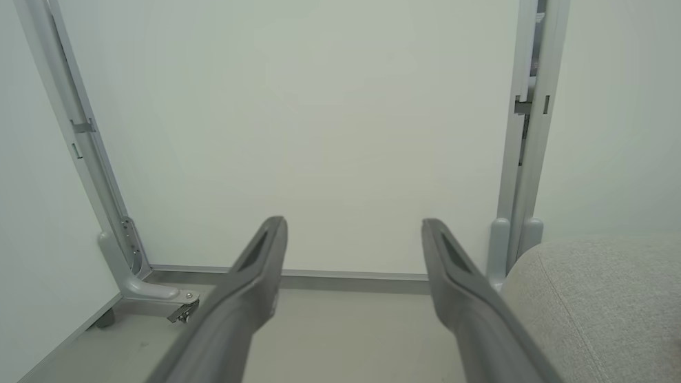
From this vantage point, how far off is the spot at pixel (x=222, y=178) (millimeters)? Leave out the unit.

805

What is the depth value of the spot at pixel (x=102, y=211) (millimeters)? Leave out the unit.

783

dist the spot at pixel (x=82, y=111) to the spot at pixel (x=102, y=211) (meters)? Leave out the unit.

0.239

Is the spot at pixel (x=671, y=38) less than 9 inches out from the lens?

no

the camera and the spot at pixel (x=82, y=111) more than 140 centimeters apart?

no

